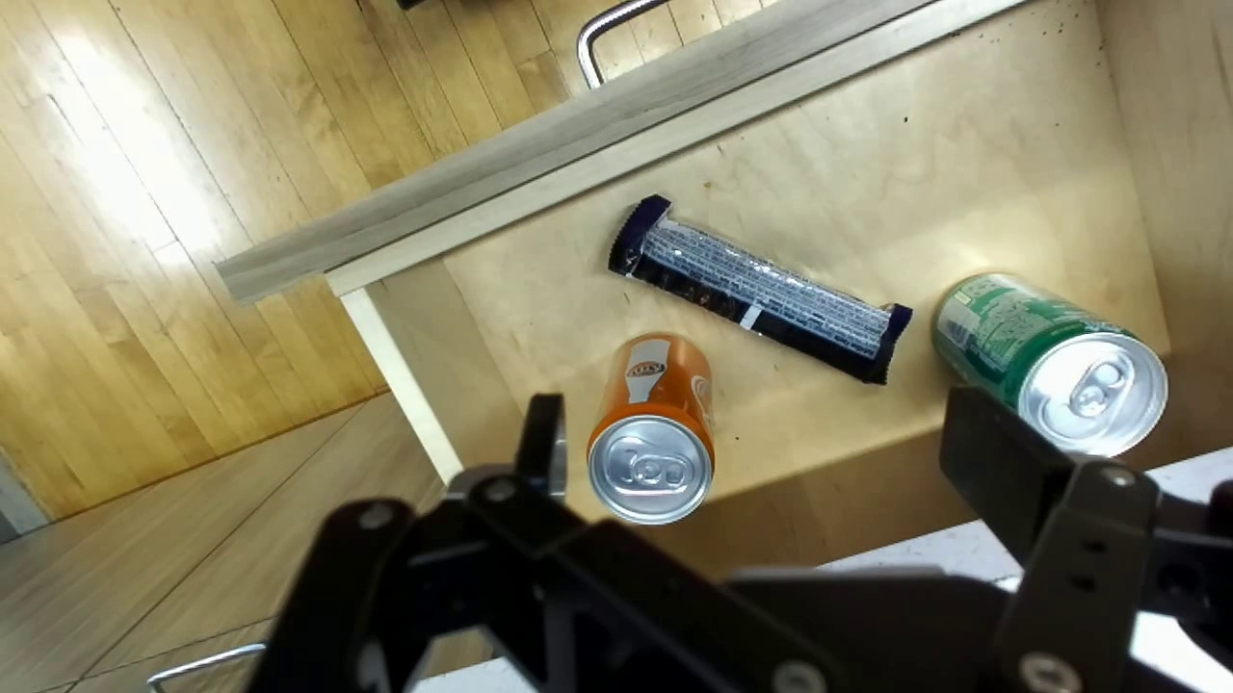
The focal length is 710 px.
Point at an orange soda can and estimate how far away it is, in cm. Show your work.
Location: (648, 450)
Endpoints: (594, 428), (710, 428)
Apparent size = 710 - 594 = 116 px
Physical size: about 5.0 cm
Depth = focal length * physical size / apparent size = 710 * 5.0 / 116 = 30.6 cm
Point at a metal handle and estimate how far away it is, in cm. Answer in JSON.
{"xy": [216, 660], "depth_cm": 48.3}
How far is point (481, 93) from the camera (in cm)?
105.0
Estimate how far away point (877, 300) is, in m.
0.37
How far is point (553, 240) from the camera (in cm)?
37.8
